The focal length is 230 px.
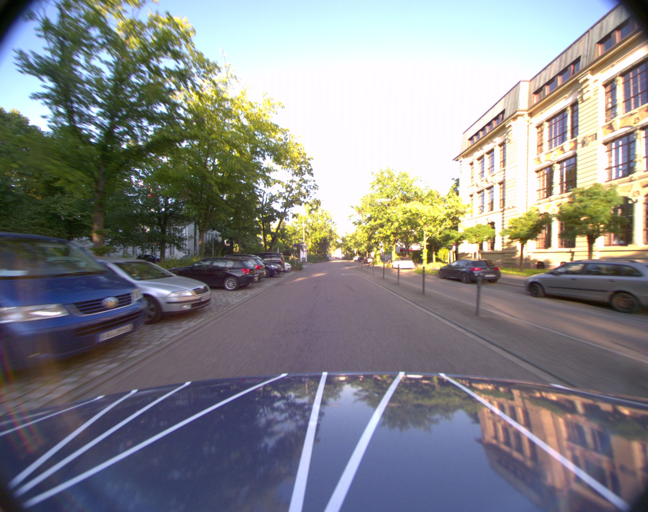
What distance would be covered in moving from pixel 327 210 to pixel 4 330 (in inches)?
2251

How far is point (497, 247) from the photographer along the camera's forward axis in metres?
27.0

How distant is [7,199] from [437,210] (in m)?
39.6

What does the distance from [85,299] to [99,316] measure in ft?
1.05

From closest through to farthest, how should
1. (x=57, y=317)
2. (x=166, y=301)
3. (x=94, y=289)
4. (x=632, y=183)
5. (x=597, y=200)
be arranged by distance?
(x=57, y=317) < (x=94, y=289) < (x=166, y=301) < (x=597, y=200) < (x=632, y=183)

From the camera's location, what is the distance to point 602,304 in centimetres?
692

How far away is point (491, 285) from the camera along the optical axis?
12.5 meters

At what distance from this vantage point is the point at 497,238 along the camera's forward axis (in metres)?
27.0

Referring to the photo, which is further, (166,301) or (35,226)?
(35,226)

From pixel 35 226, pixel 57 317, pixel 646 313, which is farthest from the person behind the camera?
pixel 35 226

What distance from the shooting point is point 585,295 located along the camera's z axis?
725cm

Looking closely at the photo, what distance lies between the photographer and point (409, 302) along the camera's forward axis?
7.50 metres

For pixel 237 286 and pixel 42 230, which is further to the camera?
pixel 42 230

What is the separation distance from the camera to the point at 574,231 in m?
13.4

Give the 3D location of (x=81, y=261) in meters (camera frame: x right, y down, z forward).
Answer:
(-4.50, 0.06, 4.20)

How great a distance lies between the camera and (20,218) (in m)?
21.5

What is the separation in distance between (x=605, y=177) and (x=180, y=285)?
28954mm

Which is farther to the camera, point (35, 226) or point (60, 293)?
point (35, 226)

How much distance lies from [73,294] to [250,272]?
22.4 ft

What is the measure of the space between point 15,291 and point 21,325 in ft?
1.92

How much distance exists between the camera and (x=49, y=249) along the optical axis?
385cm

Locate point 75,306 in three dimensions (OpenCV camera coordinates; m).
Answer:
(-3.37, 0.65, 3.07)

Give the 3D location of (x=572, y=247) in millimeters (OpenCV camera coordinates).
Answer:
(21523, -929, 19836)
